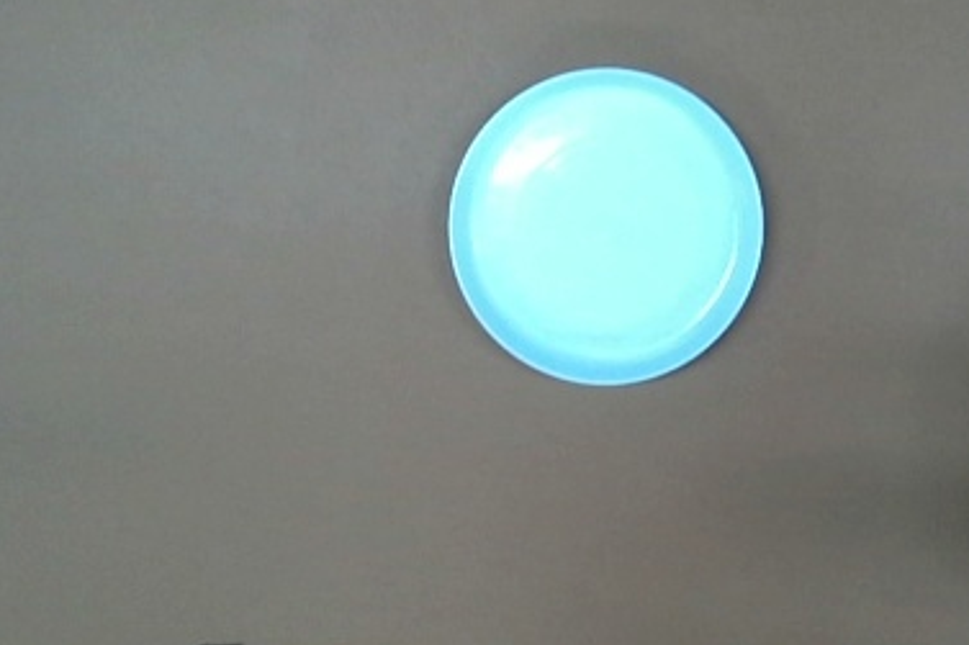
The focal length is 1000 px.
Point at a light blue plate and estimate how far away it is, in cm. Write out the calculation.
Location: (605, 217)
Edges: (606, 70), (606, 384)
Span in pixels = 384 - 70 = 314 px
Physical span: about 18.5 cm
Depth = focal length * physical span / span in pixels = 1000 * 18.5 / 314 = 58.9 cm
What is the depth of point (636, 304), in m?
0.603
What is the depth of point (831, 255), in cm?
60.2
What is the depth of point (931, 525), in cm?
61.8
